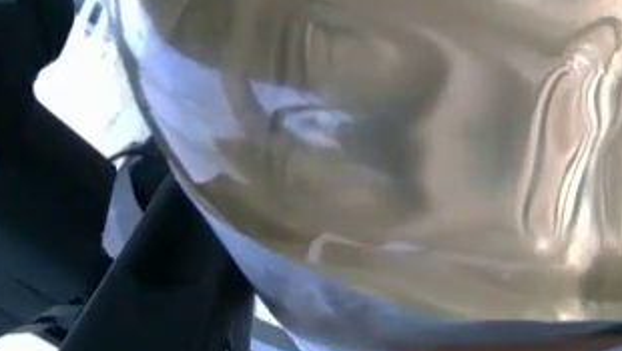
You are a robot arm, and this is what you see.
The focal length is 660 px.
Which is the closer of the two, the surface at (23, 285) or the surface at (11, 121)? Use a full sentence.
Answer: Between the surface at (23, 285) and the surface at (11, 121), the one that comes first in depth is the surface at (11, 121).
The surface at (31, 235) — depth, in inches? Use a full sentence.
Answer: The image puts the surface at (31, 235) at a depth of 9.1 inches.
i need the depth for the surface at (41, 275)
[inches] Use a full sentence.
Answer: In this image, the depth of the surface at (41, 275) is roughly 9.6 inches.
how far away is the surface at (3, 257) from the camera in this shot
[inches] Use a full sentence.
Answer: The distance between the lens and the surface at (3, 257) is 9.2 inches.
